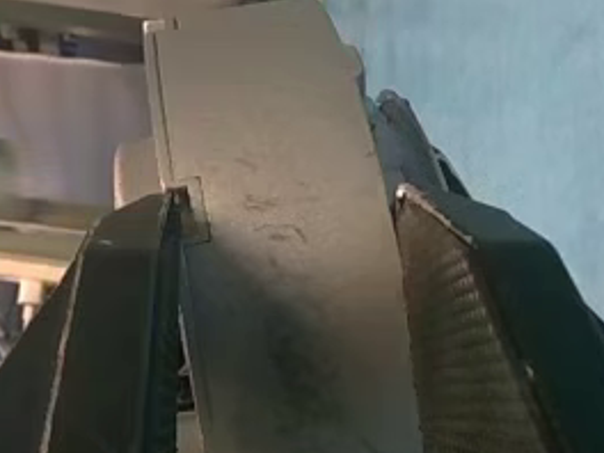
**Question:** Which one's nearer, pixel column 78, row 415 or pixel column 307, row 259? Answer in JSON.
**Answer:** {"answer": "pixel column 78, row 415"}

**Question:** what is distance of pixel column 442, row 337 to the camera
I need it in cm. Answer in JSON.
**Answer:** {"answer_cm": 8.9}

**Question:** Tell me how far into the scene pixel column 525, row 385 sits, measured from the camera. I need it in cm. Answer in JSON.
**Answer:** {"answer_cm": 7.1}

